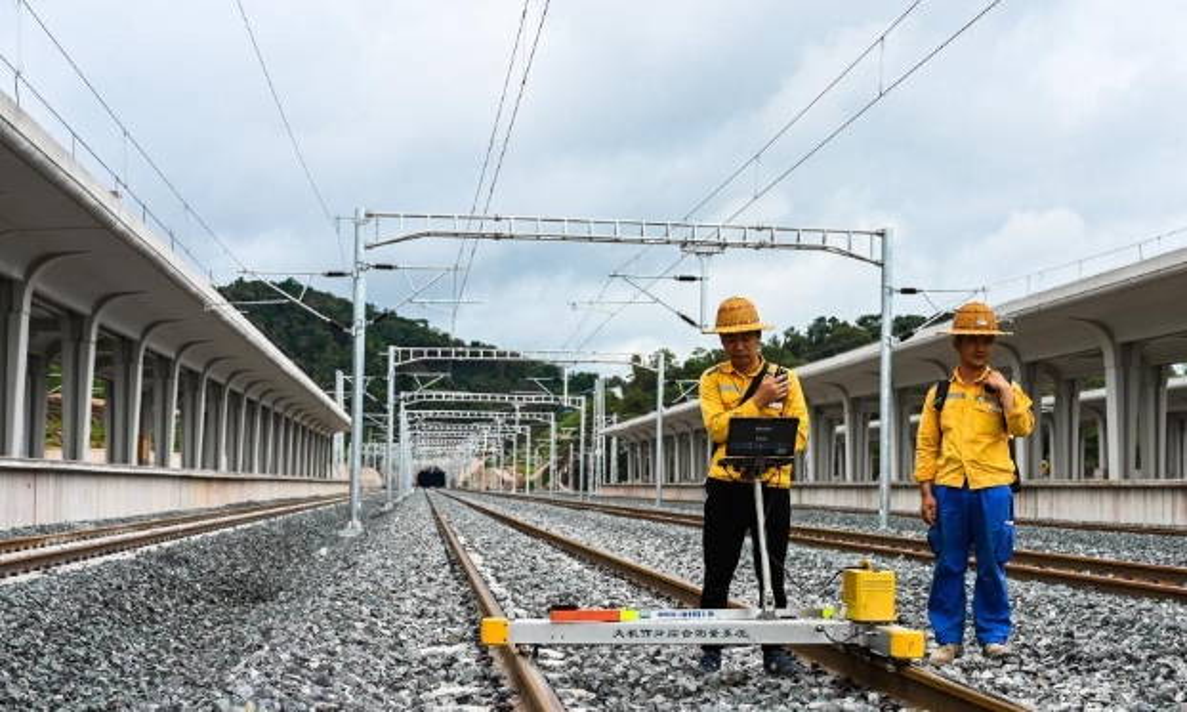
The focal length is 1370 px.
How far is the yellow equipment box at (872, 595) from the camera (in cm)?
646.1
